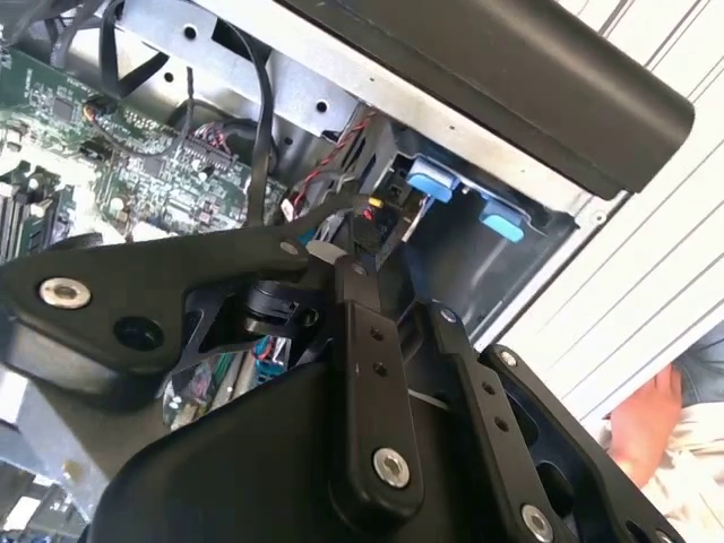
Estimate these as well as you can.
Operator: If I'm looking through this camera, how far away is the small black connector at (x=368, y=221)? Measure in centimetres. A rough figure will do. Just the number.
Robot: 15
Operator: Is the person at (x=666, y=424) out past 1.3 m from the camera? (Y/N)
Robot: N
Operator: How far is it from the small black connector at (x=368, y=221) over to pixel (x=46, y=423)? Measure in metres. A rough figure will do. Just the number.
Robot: 0.11
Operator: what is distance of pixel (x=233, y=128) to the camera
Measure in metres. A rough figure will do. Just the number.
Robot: 0.27
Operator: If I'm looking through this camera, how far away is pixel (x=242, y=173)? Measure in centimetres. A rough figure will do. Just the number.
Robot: 30
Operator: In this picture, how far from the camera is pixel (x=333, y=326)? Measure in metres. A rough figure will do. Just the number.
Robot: 0.10
